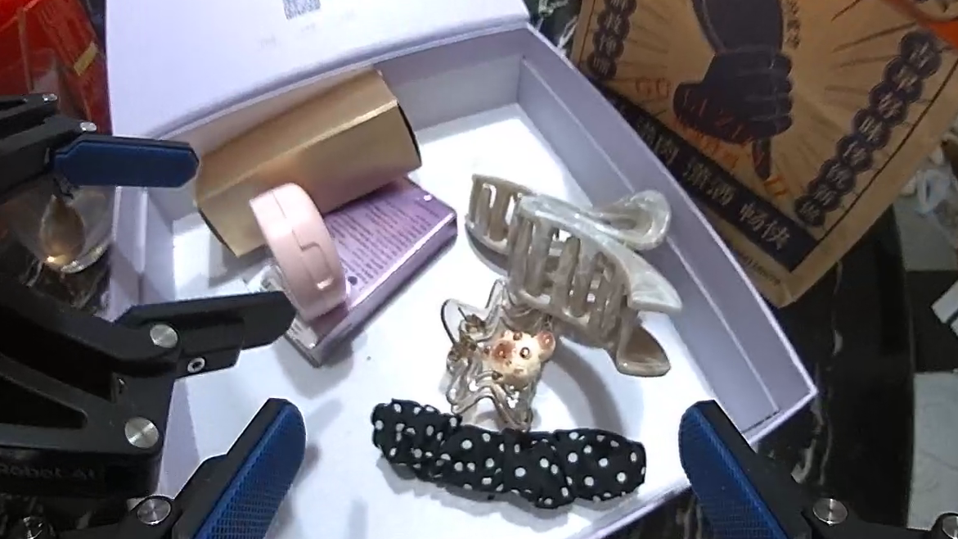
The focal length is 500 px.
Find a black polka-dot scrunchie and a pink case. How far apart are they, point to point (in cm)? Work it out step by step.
Black polka-dot scrunchie: pixel (559, 468), depth ≈ 15.9 cm
Pink case: pixel (290, 224), depth ≈ 15.8 cm
Offset across the image ≈ 12.1 cm
Depth offset = 15.9 − 15.8 = 0.1 cm
Total distance = √(offset across the image² + depth offset²) = √(12.1² + 0.1²) = 12.1 cm
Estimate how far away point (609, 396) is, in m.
0.194
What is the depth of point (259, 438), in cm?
9.0
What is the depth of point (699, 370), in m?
0.195
